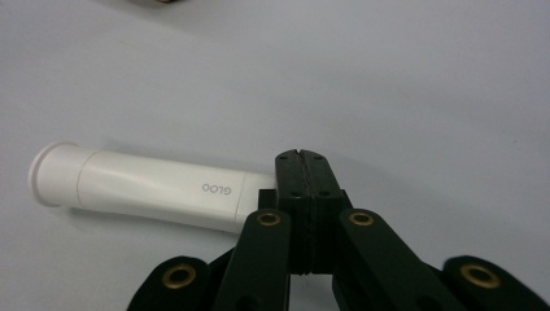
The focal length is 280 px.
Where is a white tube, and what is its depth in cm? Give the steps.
Location: (86, 178)
Edge pixels: (146, 215), (154, 159)
Size in pixels = √((154 - 146)² + (215 - 159)²) = 57 px
Physical size ≈ 2.1 cm
Distance from the camera = focal length · physical size / size in pixels = 280 · 2.1 / 57 = 10.3 cm
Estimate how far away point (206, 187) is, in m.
0.09
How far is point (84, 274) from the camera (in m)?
0.10
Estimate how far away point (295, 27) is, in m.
0.17
